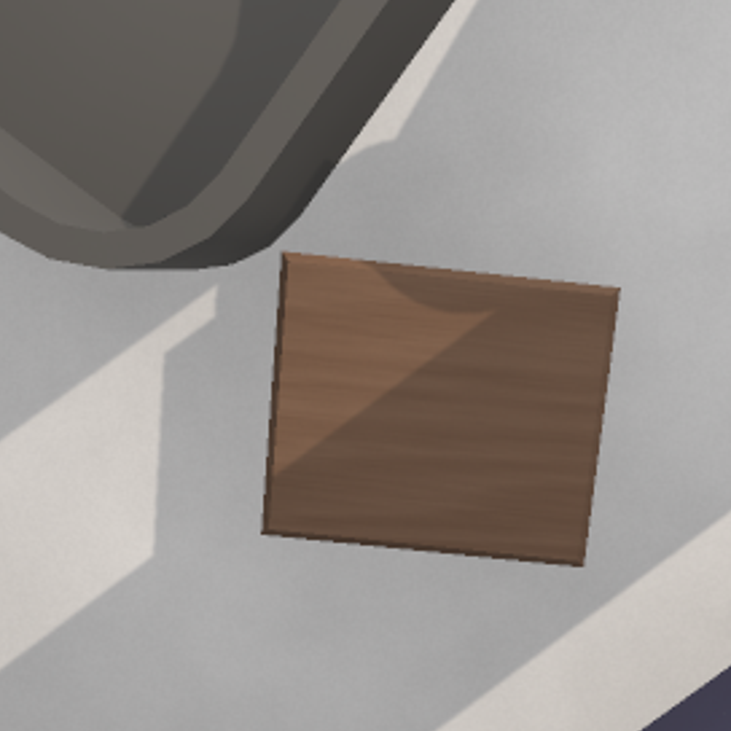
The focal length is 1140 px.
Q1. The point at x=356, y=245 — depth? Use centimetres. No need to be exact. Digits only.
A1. 20

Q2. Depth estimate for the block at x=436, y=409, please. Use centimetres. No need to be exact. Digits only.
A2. 18

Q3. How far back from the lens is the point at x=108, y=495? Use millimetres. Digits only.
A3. 207

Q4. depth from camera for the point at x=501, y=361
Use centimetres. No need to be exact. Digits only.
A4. 18

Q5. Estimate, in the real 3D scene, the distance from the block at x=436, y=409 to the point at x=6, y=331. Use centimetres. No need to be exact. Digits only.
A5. 8

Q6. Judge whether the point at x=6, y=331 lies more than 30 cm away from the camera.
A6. No

